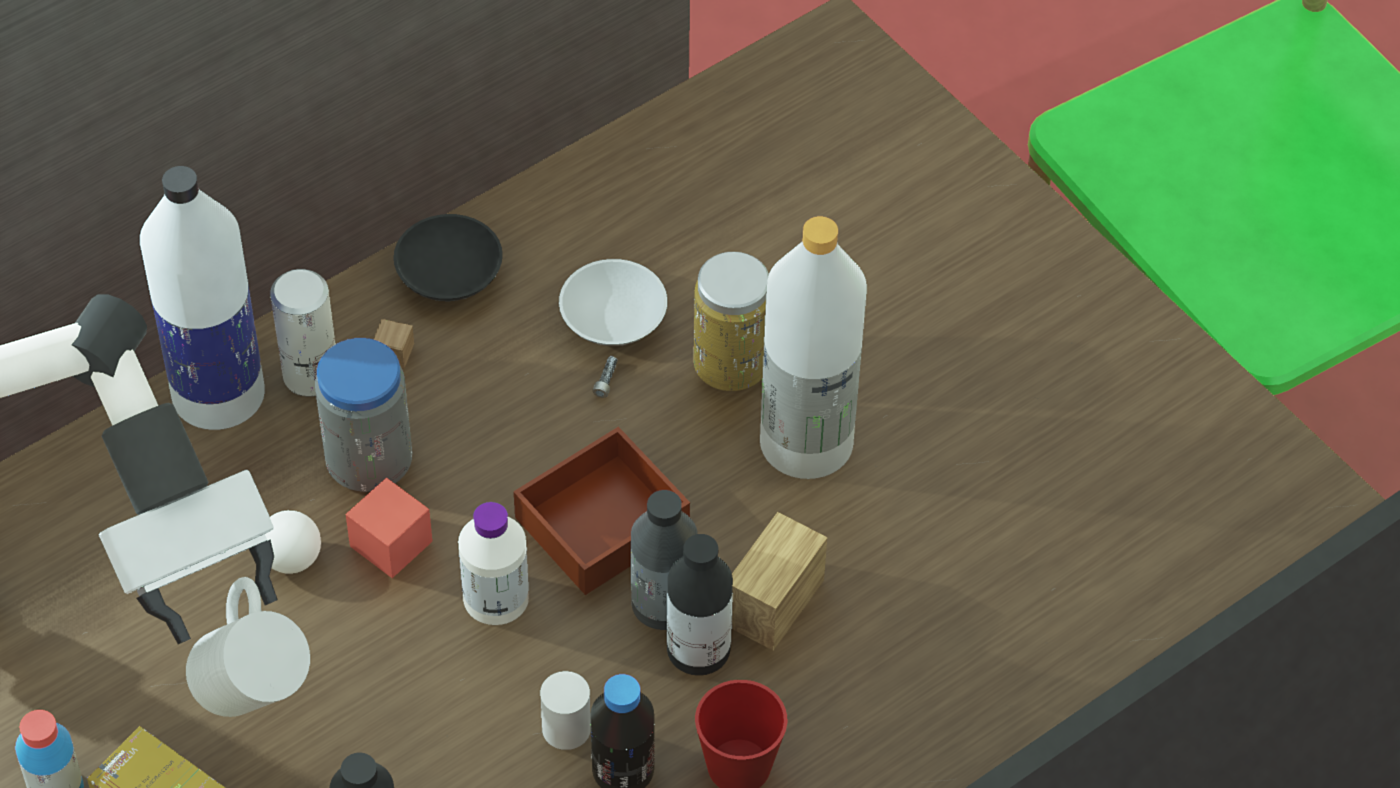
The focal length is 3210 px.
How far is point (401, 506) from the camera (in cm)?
290.8
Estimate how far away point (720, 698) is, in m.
2.777
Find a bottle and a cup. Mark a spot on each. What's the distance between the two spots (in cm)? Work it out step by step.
Bottle: pixel (622, 735), depth ≈ 271.7 cm
Cup: pixel (740, 732), depth ≈ 281.7 cm
Difference in the image plane ≈ 10.1 cm
Depth difference = 281.7 − 271.7 = 10.0 cm
Straight-line distance = √(difference in the image plane² + depth difference²) = √(10.1² + 10.0²) = 14.2 cm
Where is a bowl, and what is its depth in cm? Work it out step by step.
Location: (448, 257)
Edge pixels: (393, 257), (501, 257)
Apparent size = 501 − 393 = 108 px
True size ≈ 10.5 cm
Distance = focal length × true size / apparent size = 3210 × 10.5 / 108 = 312.1 cm
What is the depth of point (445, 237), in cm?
315.3
